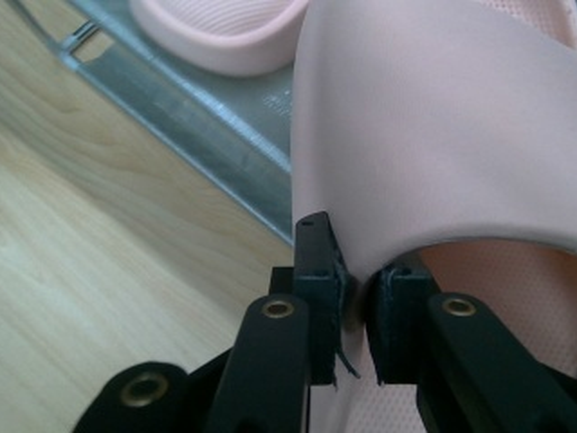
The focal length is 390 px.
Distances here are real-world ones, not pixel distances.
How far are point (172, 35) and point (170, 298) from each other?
0.791 feet

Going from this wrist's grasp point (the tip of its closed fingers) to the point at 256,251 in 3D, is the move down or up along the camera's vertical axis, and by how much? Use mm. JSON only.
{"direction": "down", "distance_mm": 26}

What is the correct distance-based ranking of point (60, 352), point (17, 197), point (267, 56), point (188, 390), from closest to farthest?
1. point (188, 390)
2. point (267, 56)
3. point (60, 352)
4. point (17, 197)

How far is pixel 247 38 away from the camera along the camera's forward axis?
169 mm

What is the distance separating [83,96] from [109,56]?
0.05 metres

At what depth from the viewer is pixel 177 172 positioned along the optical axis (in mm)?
377

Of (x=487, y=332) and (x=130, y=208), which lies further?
(x=130, y=208)

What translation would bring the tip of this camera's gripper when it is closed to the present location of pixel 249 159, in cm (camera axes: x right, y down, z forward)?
(-5.2, -6.1, 26.7)

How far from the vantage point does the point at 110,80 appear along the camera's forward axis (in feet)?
1.30

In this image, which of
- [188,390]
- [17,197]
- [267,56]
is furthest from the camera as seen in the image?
[17,197]

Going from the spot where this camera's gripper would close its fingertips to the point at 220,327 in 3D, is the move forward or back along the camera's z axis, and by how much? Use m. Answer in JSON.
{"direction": "forward", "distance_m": 0.235}

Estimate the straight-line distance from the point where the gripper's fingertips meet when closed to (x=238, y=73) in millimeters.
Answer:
105

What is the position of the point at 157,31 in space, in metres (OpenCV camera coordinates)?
(-0.056, -0.080, 0.172)

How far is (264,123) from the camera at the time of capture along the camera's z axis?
7.23 inches

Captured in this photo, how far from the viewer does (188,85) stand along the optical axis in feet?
0.61

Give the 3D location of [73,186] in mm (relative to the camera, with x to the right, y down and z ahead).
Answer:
(-198, -27, 374)

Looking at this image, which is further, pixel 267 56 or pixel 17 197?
pixel 17 197

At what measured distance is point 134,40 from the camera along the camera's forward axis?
19.0 cm

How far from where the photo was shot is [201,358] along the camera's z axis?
0.34m

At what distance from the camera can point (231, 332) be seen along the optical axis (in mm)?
345

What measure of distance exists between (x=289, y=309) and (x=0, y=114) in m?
0.44

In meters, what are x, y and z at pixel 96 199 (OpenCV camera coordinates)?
(-0.176, -0.016, 0.371)

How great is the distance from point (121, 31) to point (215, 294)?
22.6 cm

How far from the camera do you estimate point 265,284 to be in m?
0.35

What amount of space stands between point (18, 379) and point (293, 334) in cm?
37.2

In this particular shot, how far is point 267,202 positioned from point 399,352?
0.988 ft

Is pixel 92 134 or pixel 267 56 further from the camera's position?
pixel 92 134
